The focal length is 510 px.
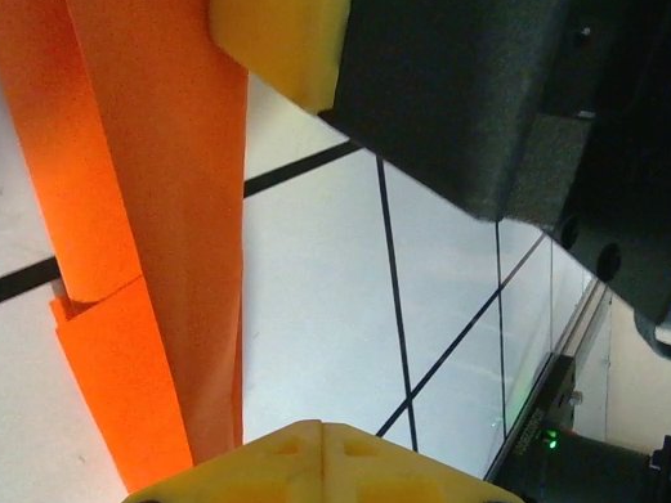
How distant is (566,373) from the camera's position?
0.38 m

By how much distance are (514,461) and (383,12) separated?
11.59 inches

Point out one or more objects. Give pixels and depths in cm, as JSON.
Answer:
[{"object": "paper plane", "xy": [147, 183], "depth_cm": 9.4}]

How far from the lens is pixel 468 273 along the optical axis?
0.23 m

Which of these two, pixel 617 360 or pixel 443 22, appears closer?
pixel 443 22

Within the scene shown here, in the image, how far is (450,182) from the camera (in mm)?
85

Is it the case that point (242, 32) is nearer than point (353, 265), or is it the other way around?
point (242, 32)

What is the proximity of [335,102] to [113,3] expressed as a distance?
41 millimetres

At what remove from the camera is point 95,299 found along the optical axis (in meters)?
0.09

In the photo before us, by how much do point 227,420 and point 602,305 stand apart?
50.9cm

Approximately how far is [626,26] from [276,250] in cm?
8.4

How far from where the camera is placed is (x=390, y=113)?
8.4cm

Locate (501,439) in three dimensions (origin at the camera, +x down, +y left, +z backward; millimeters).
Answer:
(110, -97, -300)

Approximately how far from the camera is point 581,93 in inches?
3.32

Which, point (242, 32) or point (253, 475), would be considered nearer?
point (253, 475)

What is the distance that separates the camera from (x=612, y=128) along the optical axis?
0.09 m

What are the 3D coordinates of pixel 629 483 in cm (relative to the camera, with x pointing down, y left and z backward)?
(12.9, -16.4, -28.7)

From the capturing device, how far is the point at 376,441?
0.08 metres
